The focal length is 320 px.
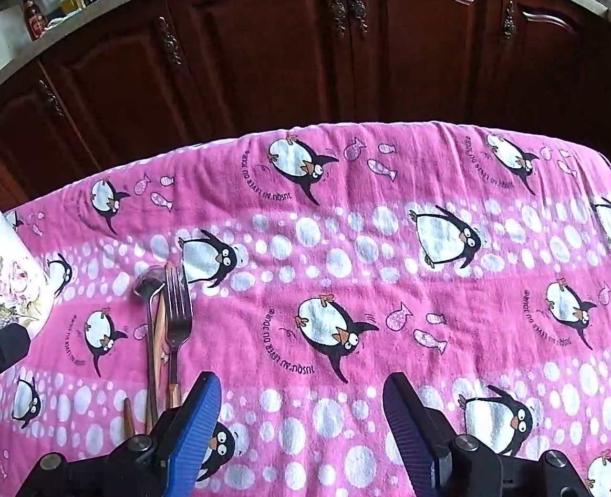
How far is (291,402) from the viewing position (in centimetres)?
18.2

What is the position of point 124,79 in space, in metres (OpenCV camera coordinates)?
(-0.468, -0.474, 0.685)

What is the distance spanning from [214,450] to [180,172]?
0.23 metres

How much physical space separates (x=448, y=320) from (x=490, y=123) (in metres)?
0.90

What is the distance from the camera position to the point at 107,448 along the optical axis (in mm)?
168

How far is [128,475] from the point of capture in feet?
0.17

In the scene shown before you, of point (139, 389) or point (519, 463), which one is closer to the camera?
point (519, 463)

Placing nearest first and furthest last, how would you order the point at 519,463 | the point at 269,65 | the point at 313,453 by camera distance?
1. the point at 519,463
2. the point at 313,453
3. the point at 269,65

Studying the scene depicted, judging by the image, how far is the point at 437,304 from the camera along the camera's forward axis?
0.21 m

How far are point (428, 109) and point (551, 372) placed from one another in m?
0.83

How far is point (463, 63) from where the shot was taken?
0.69 metres

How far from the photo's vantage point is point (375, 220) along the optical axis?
251 mm

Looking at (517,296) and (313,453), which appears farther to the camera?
(517,296)

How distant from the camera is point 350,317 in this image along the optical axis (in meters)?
0.21

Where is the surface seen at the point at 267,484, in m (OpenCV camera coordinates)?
(-0.022, 0.134, 0.150)

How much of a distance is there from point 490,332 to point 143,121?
94.6 centimetres

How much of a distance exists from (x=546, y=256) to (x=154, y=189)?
0.35 metres

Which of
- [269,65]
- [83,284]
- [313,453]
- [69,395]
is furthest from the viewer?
[269,65]

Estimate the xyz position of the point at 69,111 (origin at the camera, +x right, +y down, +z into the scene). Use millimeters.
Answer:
(-681, -439, 709)

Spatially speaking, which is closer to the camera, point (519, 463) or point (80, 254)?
point (519, 463)

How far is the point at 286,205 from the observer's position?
26.2 cm

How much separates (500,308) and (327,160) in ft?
0.58

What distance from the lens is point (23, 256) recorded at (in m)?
0.23
